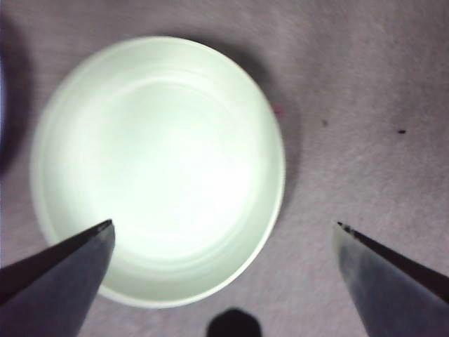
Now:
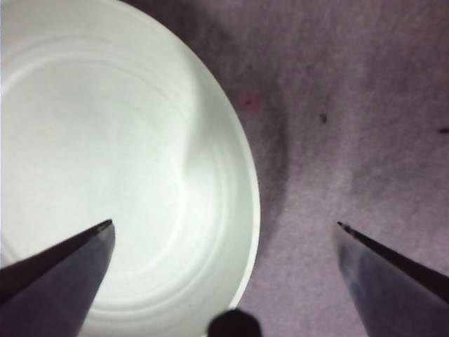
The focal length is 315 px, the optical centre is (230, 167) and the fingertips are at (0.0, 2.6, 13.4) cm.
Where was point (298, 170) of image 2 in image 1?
[307, 157]
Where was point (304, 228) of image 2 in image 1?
[310, 198]
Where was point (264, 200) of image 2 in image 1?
[286, 178]
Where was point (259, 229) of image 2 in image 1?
[281, 199]
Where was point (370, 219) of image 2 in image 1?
[355, 191]
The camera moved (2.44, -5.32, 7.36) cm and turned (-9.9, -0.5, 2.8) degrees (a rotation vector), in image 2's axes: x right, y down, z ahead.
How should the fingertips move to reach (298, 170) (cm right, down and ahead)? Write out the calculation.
In image 1: (307, 157)
Lens distortion: small
With the camera's turn undone = (307, 157) rotated by (9.9, 0.5, -2.8) degrees = (310, 98)
Parallax in y = 98 − 170 = -72 px
Pixels from centre = 98 − 167 = -69 px
Depth = (focal length × move down − pixels from centre × move ahead) ÷ parallax = (315 × (-5.32) − (-69) × 7.36) ÷ (-72) = (-1675.8 − (-507.84)) ÷ (-72) = -1167.96 ÷ (-72) = 16.2 cm
Right of the camera = (x − centre x) × depth ÷ focal length = (298 − 230) × 16.2 ÷ 315 = 3.5 cm
Down from the camera = (y − centre y) × depth ÷ focal length = (170 − 167) × 16.2 ÷ 315 = 0.2 cm
Offset = (right, down, depth) − fingertips = (3.5, 0.2, 16.2) − (0.0, 2.6, 13.4) = (3.5, -2.4, 2.8) cm
Would the fingertips close on that exact spot? no
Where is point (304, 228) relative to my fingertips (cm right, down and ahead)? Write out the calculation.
In image 1: (310, 198)
Lens distortion: small
With the camera's turn undone = (310, 198) rotated by (9.9, 0.5, -2.8) degrees = (313, 139)
Parallax in y = 139 − 228 = -89 px
Pixels from centre = 139 − 167 = -28 px
Depth = (focal length × move down − pixels from centre × move ahead) ÷ parallax = (315 × (-5.32) − (-28) × 7.36) ÷ (-89) = (-1675.8 − (-206.08)) ÷ (-89) = -1469.72 ÷ (-89) = 16.5 cm
Right of the camera = (x − centre x) × depth ÷ focal length = (304 − 230) × 16.5 ÷ 315 = 3.9 cm
Down from the camera = (y − centre y) × depth ÷ focal length = (228 − 167) × 16.5 ÷ 315 = 3.2 cm
Offset = (right, down, depth) − fingertips = (3.9, 3.2, 16.5) − (0.0, 2.6, 13.4) = (3.9, 0.6, 3.1) cm
Would the fingertips close on that exact spot? no
